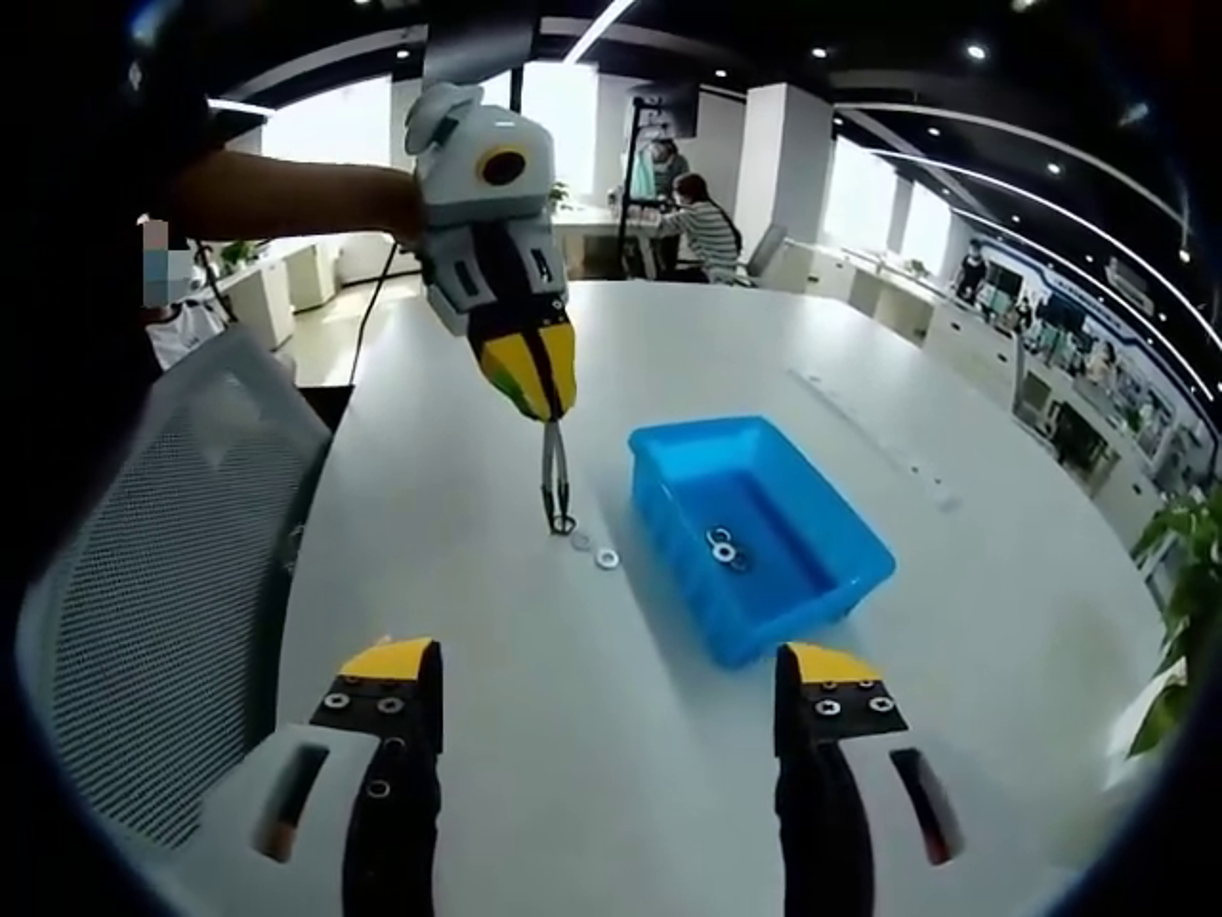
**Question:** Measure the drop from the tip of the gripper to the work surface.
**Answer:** ~8.4 cm.

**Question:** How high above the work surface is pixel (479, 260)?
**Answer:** ~17.0 cm.

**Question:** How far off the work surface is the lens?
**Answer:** ~21.1 cm.

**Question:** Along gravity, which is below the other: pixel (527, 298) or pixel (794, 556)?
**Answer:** Pixel (794, 556).

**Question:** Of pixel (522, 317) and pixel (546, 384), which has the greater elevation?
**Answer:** Pixel (522, 317).

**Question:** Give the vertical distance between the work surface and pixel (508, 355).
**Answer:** ~12.9 cm.

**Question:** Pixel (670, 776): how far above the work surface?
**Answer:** ~0.0 cm.

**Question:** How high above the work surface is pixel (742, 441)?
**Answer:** ~3.3 cm.

